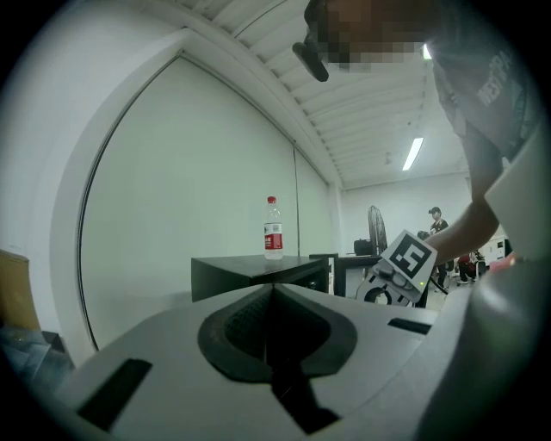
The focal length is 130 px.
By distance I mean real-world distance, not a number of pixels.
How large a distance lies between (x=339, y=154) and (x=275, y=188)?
2095 millimetres

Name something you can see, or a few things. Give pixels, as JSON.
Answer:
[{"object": "fridge", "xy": [249, 272]}]

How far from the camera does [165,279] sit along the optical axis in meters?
0.484

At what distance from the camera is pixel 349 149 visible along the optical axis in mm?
2231

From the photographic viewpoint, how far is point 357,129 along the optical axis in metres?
1.712

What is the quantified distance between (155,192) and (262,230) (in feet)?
2.544

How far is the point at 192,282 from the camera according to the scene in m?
0.387

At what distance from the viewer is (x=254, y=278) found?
19.5 centimetres

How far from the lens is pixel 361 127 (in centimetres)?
165.9

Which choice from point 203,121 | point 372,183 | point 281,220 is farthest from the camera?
point 372,183

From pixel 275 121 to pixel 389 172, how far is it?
11.206ft

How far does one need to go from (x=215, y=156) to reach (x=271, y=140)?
32.31 inches

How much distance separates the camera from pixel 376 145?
1.976 m

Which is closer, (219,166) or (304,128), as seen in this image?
(219,166)

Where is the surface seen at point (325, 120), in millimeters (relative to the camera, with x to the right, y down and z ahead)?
(771, -1544, 1644)

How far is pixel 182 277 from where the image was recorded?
55.4cm

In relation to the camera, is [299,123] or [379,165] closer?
[299,123]

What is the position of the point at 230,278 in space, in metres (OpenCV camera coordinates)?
(-0.084, 0.111, 0.225)
